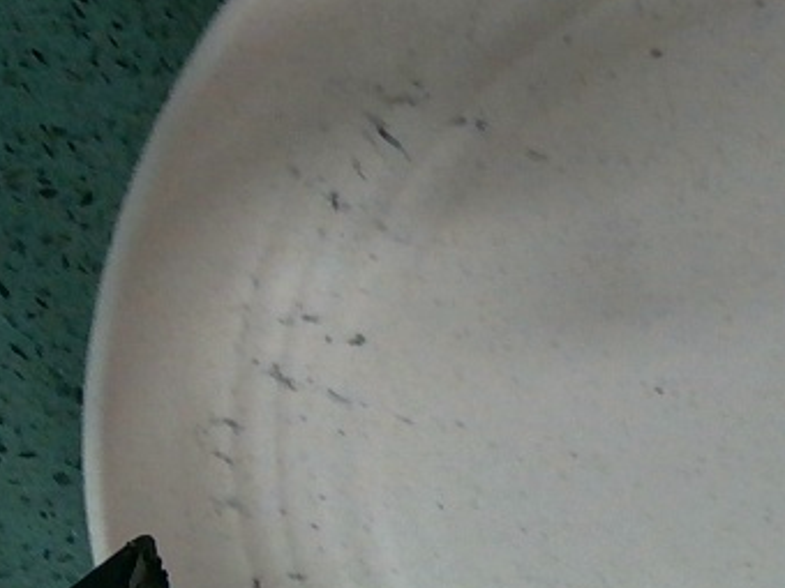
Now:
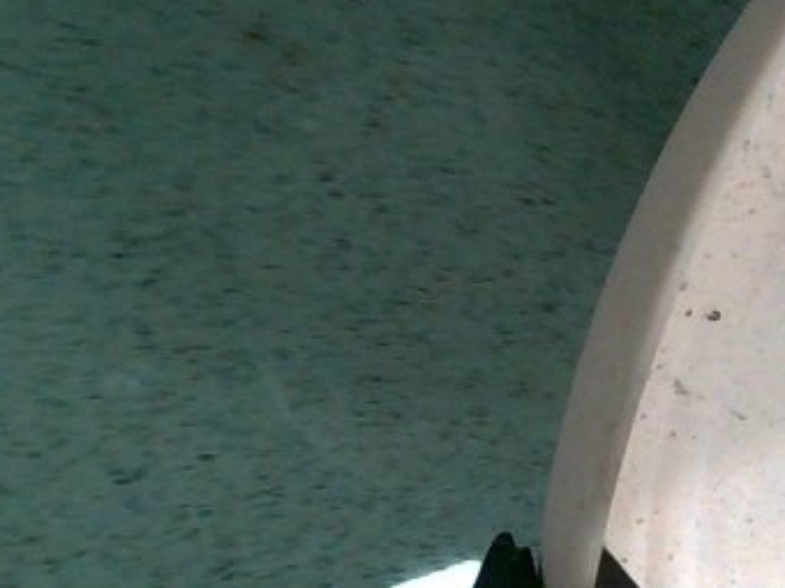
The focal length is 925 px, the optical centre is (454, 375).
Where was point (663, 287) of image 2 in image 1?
moved
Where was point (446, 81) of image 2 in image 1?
out of view
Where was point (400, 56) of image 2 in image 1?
out of view
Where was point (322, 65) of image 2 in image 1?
out of view
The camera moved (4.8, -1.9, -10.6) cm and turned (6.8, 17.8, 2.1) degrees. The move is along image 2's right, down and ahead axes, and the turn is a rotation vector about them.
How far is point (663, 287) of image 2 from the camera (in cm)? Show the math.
Match in image 1: it moved, so can't triangulate
Depth ≈ 7.9 cm
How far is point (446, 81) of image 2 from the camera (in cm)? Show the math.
Match in image 1: out of view, so can't triangulate
Depth ≈ 26.2 cm
